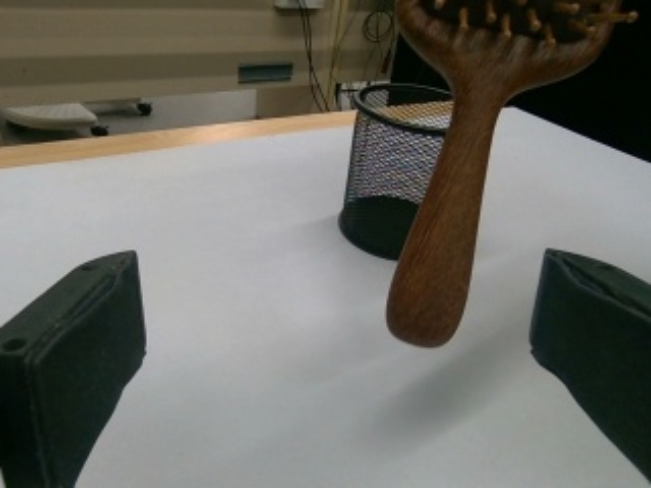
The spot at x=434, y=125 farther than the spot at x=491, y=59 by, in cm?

15.2

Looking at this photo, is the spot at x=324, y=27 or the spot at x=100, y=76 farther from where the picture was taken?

spot at x=324, y=27

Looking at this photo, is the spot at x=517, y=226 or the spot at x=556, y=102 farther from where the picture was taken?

spot at x=556, y=102

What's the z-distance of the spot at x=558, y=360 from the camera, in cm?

9.0

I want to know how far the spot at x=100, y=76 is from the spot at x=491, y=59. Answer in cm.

135.2

